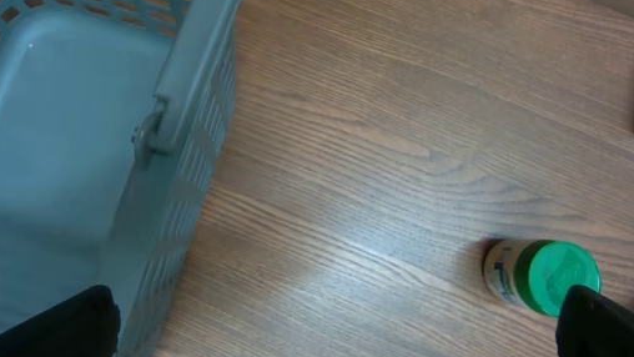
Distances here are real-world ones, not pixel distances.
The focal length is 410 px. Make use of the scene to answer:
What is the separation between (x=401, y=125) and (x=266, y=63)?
0.16 metres

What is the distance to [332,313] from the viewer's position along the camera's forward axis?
0.41 meters

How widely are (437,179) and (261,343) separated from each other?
0.25 m

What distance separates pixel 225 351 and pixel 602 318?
1.254ft

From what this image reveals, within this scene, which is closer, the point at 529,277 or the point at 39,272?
the point at 529,277

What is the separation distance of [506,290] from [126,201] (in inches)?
12.77

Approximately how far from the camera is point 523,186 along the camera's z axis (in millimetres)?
442

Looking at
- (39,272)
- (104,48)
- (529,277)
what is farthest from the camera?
(104,48)

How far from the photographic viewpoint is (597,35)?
1.553ft

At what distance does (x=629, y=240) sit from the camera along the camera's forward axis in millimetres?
442

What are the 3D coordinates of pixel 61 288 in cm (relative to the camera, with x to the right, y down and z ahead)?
(-24.1, 10.4, 38.3)

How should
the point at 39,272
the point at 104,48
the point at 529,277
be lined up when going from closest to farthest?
the point at 529,277 < the point at 39,272 < the point at 104,48

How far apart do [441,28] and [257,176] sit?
27.0cm

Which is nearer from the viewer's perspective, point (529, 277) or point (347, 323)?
point (529, 277)

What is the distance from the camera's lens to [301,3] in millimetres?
454

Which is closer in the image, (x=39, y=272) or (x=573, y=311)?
(x=573, y=311)

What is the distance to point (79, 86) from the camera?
412 mm

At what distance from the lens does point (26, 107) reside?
40.5cm

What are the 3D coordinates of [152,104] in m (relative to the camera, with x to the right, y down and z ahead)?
(-0.169, -0.077, 0.414)

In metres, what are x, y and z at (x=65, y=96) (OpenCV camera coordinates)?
(-0.257, -0.084, 0.409)

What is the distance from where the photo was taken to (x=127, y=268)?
151 millimetres

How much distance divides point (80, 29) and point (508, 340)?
1.804ft

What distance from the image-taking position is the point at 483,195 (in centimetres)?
43.8
